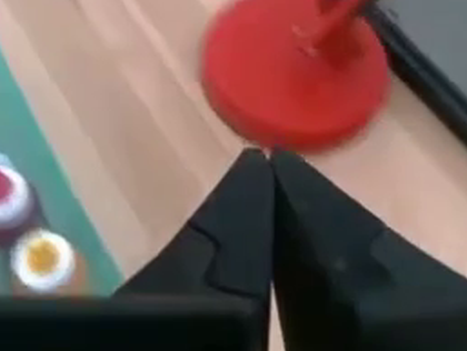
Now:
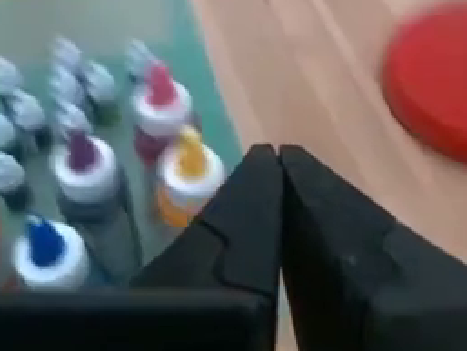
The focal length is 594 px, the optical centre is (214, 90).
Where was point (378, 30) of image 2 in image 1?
[195, 27]
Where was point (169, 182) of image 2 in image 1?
[27, 285]
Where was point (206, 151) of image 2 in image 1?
[56, 246]
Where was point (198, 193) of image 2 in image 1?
[58, 288]
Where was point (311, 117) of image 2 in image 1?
[146, 134]
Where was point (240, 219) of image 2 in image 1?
on the gripper
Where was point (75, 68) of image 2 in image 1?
out of view
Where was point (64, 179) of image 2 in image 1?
out of view
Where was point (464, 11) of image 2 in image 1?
out of view
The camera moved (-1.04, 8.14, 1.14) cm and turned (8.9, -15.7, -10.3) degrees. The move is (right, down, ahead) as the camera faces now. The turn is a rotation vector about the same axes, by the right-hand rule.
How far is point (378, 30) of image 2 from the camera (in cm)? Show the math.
Match in image 1: (195, 27)
Lens distortion: small
Without the rotation = (195, 27) rotated by (-8.9, 15.7, 10.3) degrees = (363, 132)
Shift in y = 132 − 30 = 102 px
Pixels from centre = 132 − 90 = 42 px
Depth = (focal length × move down − pixels from centre × move ahead) ÷ shift = (594 × 8.14 − 42 × 1.14) ÷ 102 = (4835.16 − 47.88) ÷ 102 = 4787.28 ÷ 102 = 46.9 cm
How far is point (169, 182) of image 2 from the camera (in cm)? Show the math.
Match in image 1: (27, 285)
Lens distortion: small
Without the rotation = (27, 285) rotated by (-8.9, 15.7, 10.3) degrees = (149, 356)
Shift in y = 356 − 182 = 174 px
Pixels from centre = 356 − 90 = 266 px
Depth = (focal length × move down − pixels from centre × move ahead) ÷ shift = (594 × 8.14 − 266 × 1.14) ÷ 174 = (4835.16 − 303.24) ÷ 174 = 4531.92 ÷ 174 = 26.0 cm
